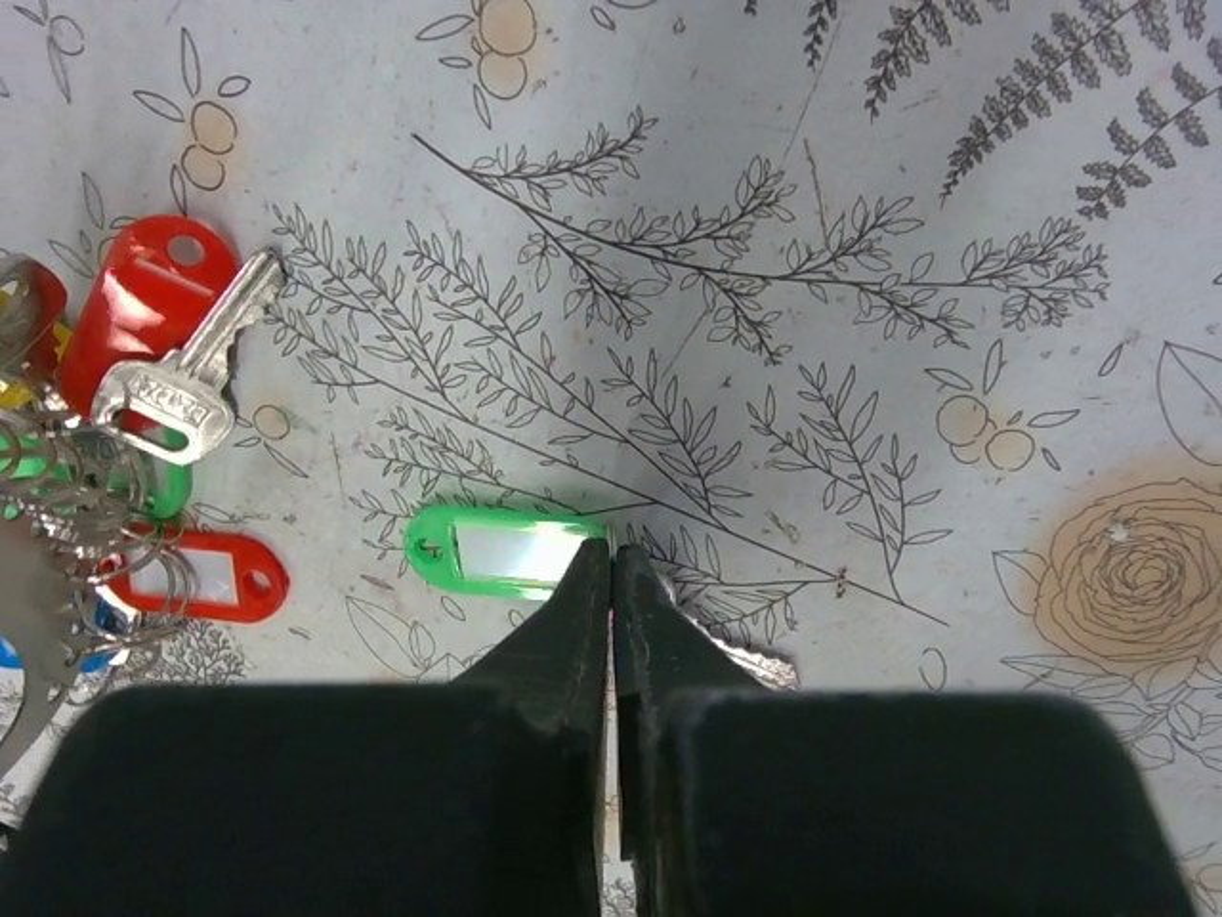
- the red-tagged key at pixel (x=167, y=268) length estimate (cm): 5
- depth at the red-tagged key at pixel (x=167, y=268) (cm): 14
